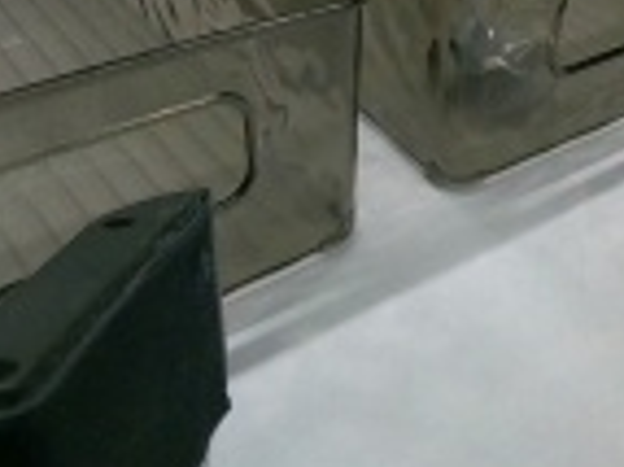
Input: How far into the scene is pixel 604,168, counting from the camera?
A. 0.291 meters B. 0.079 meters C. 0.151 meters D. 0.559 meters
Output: A. 0.291 meters
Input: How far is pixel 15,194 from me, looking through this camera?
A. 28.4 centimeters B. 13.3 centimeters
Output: A. 28.4 centimeters
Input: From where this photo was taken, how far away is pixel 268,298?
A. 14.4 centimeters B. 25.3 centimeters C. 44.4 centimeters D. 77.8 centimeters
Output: B. 25.3 centimeters
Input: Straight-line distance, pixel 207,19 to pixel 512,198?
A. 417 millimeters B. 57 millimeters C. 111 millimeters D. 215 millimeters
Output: C. 111 millimeters
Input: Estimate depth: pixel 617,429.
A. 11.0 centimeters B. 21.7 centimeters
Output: B. 21.7 centimeters
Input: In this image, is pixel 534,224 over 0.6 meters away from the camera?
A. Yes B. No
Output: B. No
